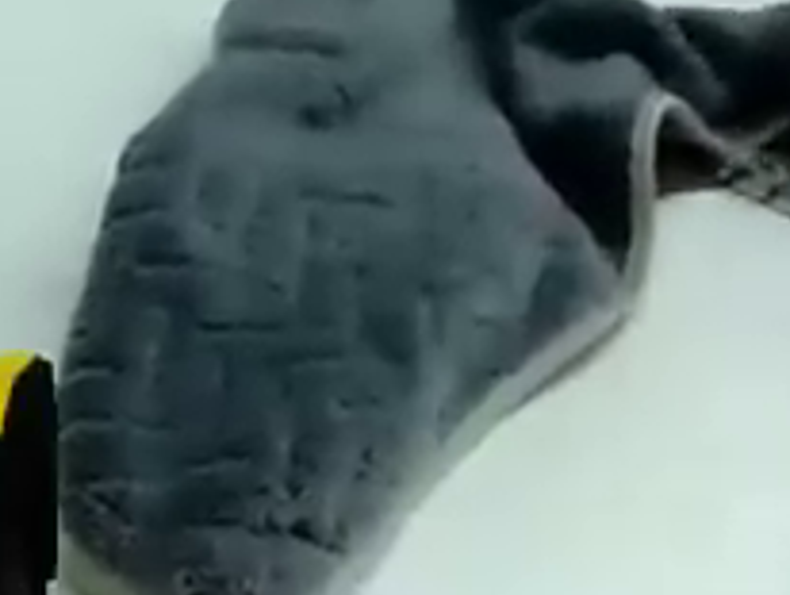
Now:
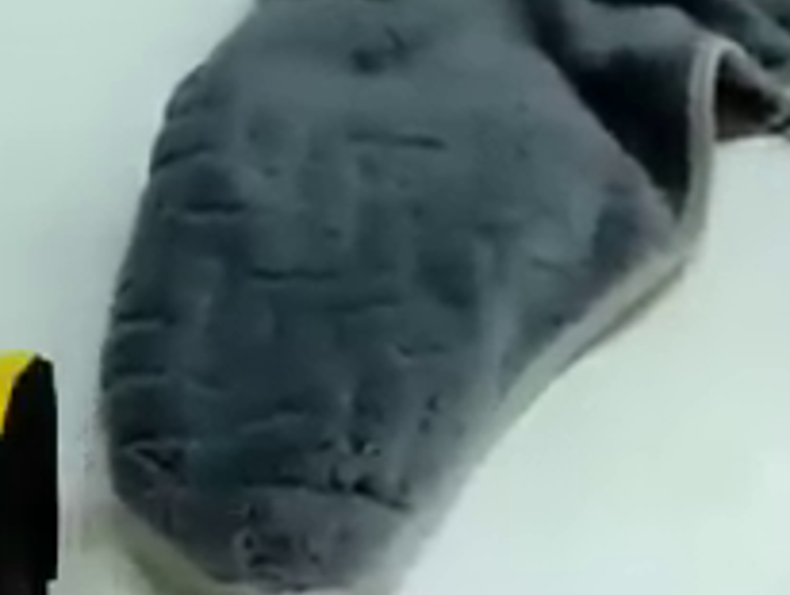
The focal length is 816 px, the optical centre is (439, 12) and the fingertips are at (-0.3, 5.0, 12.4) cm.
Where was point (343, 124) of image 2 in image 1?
[291, 180]
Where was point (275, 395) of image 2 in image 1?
[217, 441]
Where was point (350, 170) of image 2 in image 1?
[297, 226]
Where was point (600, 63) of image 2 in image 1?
[548, 118]
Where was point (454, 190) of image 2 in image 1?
[398, 246]
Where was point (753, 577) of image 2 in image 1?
out of view
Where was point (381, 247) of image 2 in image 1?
[324, 302]
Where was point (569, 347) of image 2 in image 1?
[507, 398]
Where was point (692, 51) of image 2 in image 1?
[636, 107]
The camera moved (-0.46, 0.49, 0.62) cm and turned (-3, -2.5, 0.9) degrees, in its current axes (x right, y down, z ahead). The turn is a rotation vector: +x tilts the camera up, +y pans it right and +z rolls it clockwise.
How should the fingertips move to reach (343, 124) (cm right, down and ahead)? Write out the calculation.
Match in image 1: (291, 180)
Lens distortion: too large to triangulate
Depth by eye ≈ 21.0 cm
Right of the camera = (x - centre x) · depth / focal length = (343 - 439) · 21.0 / 816 = -2.5 cm
Down from the camera = (y - centre y) · depth / focal length = (124 - 12) · 21.0 / 816 = 2.9 cm
Offset = (right, down, depth) - fingertips = (-2.5, 2.9, 21.0) - (-0.3, 5.0, 12.4) = (-2.2, -2.1, 8.6) cm
Is that point where the fingertips would close? no
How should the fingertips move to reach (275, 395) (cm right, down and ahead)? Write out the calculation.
Match in image 1: (217, 441)
Lens distortion: too large to triangulate
Depth by eye ≈ 12.6 cm
Right of the camera ≈ -2.8 cm
Down from the camera ≈ 6.5 cm
Offset = (right, down, depth) - fingertips = (-2.8, 6.5, 12.6) - (-0.3, 5.0, 12.4) = (-2.5, 1.5, 0.2) cm
Is that point where the fingertips would close? maybe
